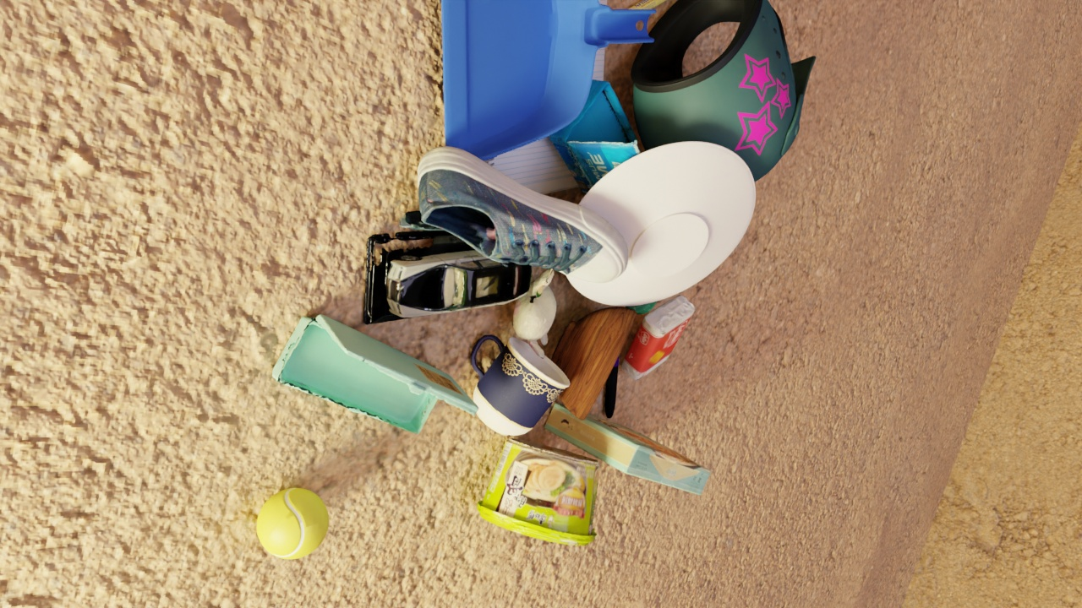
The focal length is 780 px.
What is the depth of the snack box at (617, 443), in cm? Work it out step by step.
Edges: (549, 414), (704, 487)
True size ~ 22.5 cm
Size in pixels = sqrt((704 - 549)**2 + (487 - 414)**2) = 171 px
Distance = focal length * true size / size in pixels = 780 * 22.5 / 171 = 102.6 cm
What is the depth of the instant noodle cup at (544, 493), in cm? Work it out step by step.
Edges: (477, 504), (595, 534)
True size ~ 14.5 cm
Size in pixels = sqrt((595 - 477)**2 + (534 - 504)**2) = 122 px
Distance = focal length * true size / size in pixels = 780 * 14.5 / 122 = 92.7 cm
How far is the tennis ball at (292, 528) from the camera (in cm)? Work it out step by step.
Edges: (256, 523), (328, 523)
True size ~ 6.9 cm
Size in pixels = 328 - 256 = 72 px
Distance = focal length * true size / size in pixels = 780 * 6.9 / 72 = 74.8 cm
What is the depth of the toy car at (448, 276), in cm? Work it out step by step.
Edges: (364, 287), (533, 269)
True size ~ 17.2 cm
Size in pixels = sqrt((533 - 364)**2 + (287 - 269)**2) = 170 px
Distance = focal length * true size / size in pixels = 780 * 17.2 / 170 = 78.9 cm
